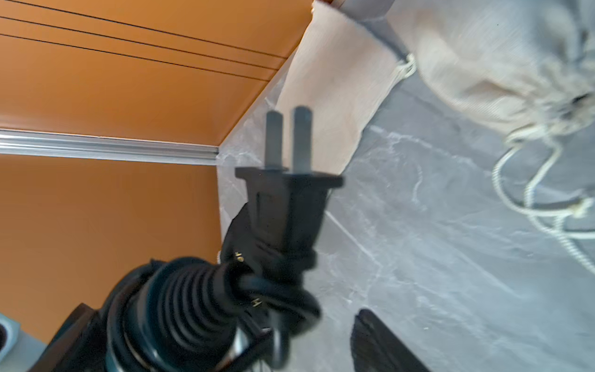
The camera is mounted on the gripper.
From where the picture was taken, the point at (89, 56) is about 47.0 cm away.
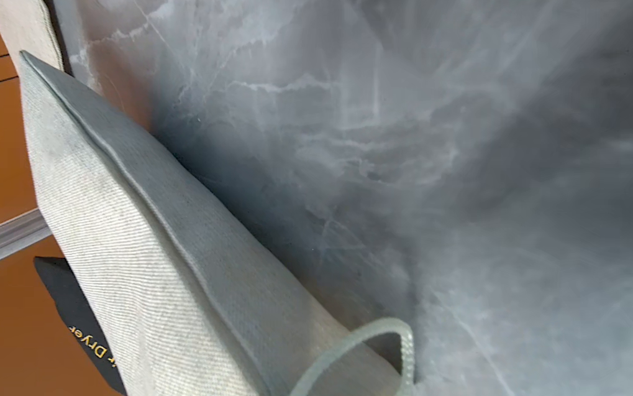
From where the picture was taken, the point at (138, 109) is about 24.5 cm away.
